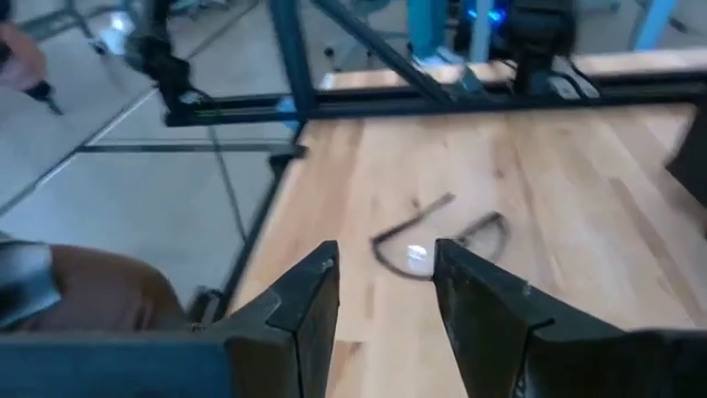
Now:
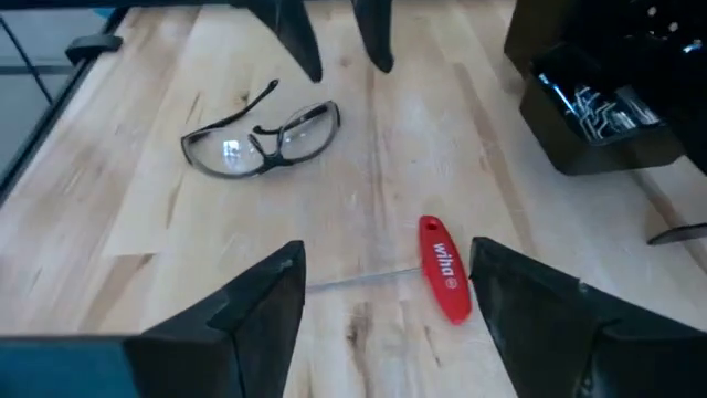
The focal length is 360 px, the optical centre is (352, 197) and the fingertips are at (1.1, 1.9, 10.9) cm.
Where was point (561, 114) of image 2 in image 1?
out of view
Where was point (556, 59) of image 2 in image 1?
out of view
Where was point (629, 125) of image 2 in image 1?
out of view
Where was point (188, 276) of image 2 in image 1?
[393, 367]
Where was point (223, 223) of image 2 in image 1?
[417, 319]
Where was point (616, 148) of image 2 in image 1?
out of view
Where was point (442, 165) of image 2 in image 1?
[619, 283]
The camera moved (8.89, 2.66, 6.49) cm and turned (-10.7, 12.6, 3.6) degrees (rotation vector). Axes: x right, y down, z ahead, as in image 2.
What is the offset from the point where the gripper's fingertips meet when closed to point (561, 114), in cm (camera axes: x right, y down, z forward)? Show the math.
Match in image 1: out of view, so can't triangulate
Depth ≈ 26.1 cm
Right of the camera ≈ 15.3 cm
Down from the camera ≈ -6.1 cm
Offset = (right, down, depth) - fingertips = (15.3, -6.1, 26.1) - (1.1, 1.9, 10.9) = (14.2, -8.0, 15.2) cm
Would closing now pinch that exact spot? no
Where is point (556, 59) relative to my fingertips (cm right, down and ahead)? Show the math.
Match in image 1: out of view, so can't triangulate
Depth ≈ 28.5 cm
Right of the camera ≈ 16.3 cm
Down from the camera ≈ -11.0 cm
Offset = (right, down, depth) - fingertips = (16.3, -11.0, 28.5) - (1.1, 1.9, 10.9) = (15.2, -12.9, 17.6) cm
Would closing now pinch that exact spot? no
